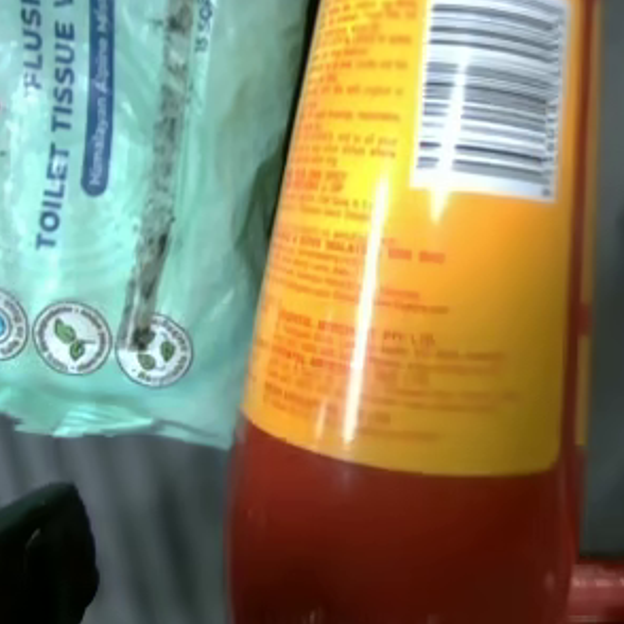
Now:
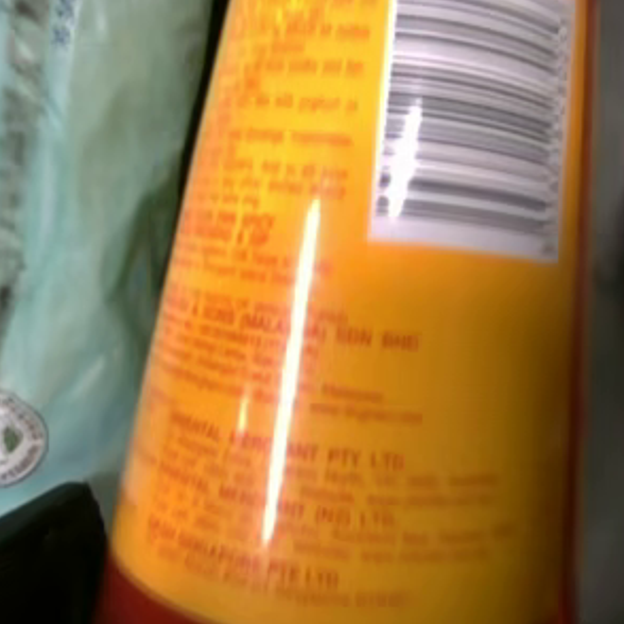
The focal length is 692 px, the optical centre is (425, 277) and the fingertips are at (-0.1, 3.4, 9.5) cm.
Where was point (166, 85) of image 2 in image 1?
[276, 78]
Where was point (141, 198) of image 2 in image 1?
[258, 166]
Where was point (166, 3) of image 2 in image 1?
[276, 14]
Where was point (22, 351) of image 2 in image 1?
[174, 284]
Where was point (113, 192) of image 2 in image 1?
[239, 161]
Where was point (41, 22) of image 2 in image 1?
[187, 34]
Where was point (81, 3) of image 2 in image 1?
[215, 18]
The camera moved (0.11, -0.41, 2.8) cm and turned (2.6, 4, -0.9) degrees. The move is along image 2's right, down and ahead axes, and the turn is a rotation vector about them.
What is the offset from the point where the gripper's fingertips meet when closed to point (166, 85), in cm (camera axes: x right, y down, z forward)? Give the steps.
In image 1: (276, 78)
Lens distortion: small
Corrected for the turn = (276, 78) rotated by (-2.6, -4, 0.9) degrees = (230, 106)
Shift in x = 230 − 166 = 64 px
Pixels from centre = 230 − 425 = -195 px
Depth = (focal length × move right − pixels from centre × move ahead) / shift = (692 × 0.11 − (-195) × 2.8) / 64 = (76.12 − (-546)) / 64 = 622.12 / 64 = 9.7 cm
Right of the camera = (x − centre x) × depth / focal length = (166 − 425) × 9.7 / 692 = -3.6 cm
Down from the camera = (y − centre y) × depth / focal length = (85 − 277) × 9.7 / 692 = -2.7 cm
Offset = (right, down, depth) − fingertips = (-3.6, -2.7, 9.7) − (-0.1, 3.4, 9.5) = (-3.5, -6.1, 0.2) cm
Between the fingers? no
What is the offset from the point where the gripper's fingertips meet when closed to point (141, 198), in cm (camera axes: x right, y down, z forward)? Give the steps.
In image 1: (258, 166)
Lens distortion: small
Corrected for the turn = (258, 166) rotated by (-2.6, -4, 0.9) degrees = (209, 193)
Shift in x = 209 − 141 = 68 px
Pixels from centre = 209 − 425 = -216 px
Depth = (focal length × move right − pixels from centre × move ahead) / shift = (692 × 0.11 − (-216) × 2.8) / 68 = (76.12 − (-604.8)) / 68 = 680.92 / 68 = 10.0 cm
Right of the camera = (x − centre x) × depth / focal length = (141 − 425) × 10.0 / 692 = -4.1 cm
Down from the camera = (y − centre y) × depth / focal length = (198 − 277) × 10.0 / 692 = -1.1 cm
Offset = (right, down, depth) − fingertips = (-4.1, -1.1, 10.0) − (-0.1, 3.4, 9.5) = (-4.0, -4.5, 0.5) cm
Between the fingers? no
